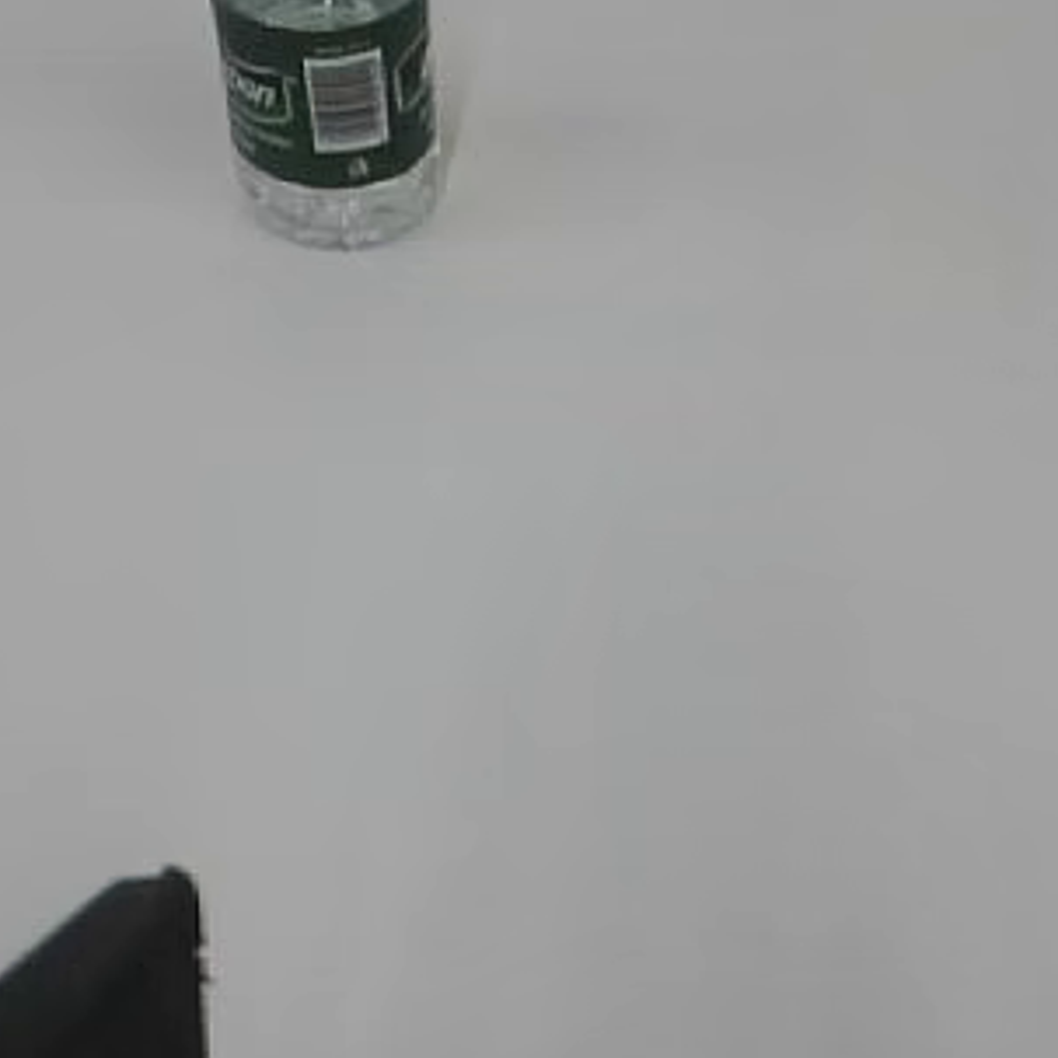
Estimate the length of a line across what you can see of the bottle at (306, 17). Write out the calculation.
Actual span ≈ 5.4 cm
Endpoints: (214, 28), (432, 4)
Span in pixels = √((432 - 214)² + (28 - 4)²) = 219 px
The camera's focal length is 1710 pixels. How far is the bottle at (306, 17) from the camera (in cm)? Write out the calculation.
Depth = focal length × actual span / span in pixels = 1710 × 5.4 / 219 = 42.2 cm
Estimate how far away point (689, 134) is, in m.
0.506
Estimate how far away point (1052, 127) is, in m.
0.517
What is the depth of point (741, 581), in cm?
40.5
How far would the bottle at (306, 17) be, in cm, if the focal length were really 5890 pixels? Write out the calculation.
Depth = focal length × actual span / span in pixels = 5890 × 5.4 / 219 = 145.2 cm
